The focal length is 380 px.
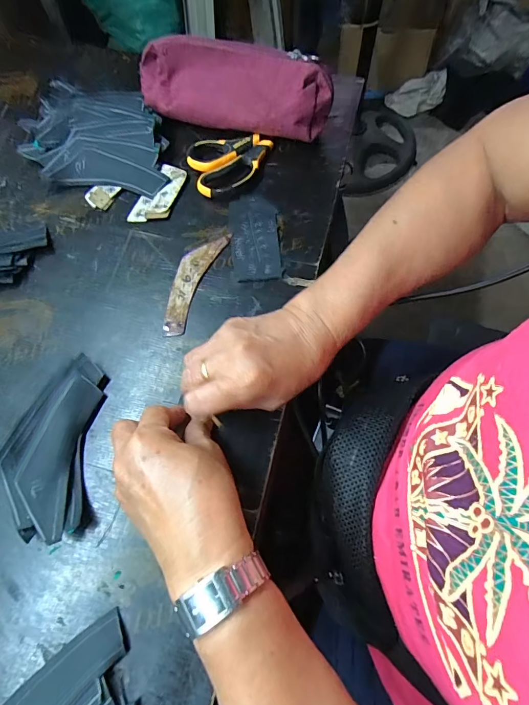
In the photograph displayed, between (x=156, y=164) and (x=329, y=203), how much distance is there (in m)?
0.206

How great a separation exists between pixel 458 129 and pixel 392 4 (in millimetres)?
479

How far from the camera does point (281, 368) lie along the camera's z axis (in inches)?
10.60

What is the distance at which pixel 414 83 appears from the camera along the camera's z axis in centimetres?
145.1

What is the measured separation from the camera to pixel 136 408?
1.113ft

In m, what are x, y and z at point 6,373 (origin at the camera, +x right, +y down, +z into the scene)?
(-0.244, 0.020, 0.357)

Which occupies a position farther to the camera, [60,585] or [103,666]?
[60,585]

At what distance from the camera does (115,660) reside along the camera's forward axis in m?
0.261

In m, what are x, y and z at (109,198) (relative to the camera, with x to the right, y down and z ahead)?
(-0.179, -0.178, 0.436)

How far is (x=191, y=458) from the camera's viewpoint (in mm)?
242

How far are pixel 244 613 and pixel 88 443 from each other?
0.661 ft

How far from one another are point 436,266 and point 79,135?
1.391ft

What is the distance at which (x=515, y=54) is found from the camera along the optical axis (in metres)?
1.326

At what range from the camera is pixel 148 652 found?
0.265m

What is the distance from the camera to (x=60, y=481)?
30.3 centimetres

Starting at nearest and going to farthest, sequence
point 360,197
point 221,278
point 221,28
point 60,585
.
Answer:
1. point 60,585
2. point 221,278
3. point 360,197
4. point 221,28

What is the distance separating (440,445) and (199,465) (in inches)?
5.96

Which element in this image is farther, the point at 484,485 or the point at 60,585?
the point at 60,585

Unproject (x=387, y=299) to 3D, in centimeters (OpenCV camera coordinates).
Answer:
(9.9, -4.3, 30.5)

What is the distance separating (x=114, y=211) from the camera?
0.432 meters

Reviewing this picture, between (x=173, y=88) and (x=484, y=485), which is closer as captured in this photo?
(x=484, y=485)

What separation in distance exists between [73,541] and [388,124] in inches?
65.39

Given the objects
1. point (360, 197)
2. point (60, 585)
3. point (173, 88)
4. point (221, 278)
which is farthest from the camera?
point (360, 197)
